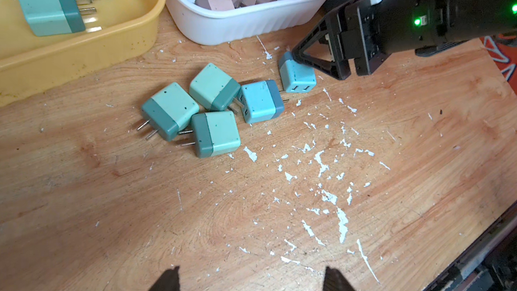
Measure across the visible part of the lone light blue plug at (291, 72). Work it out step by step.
Real size ≈ 4.4 cm
Edges: (280, 75), (313, 69)
Size in pixels = √((313 - 280)² + (75 - 69)²) = 34 px
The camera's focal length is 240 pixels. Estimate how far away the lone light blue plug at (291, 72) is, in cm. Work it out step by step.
Depth = focal length × real size / size in pixels = 240 × 4.4 / 34 = 31.1 cm
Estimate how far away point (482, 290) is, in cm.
33.5
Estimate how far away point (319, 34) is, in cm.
27.3
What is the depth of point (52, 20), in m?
0.236
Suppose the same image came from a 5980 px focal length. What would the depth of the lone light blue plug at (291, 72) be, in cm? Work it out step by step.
Depth = focal length × real size / size in pixels = 5980 × 4.4 / 34 = 773.9 cm
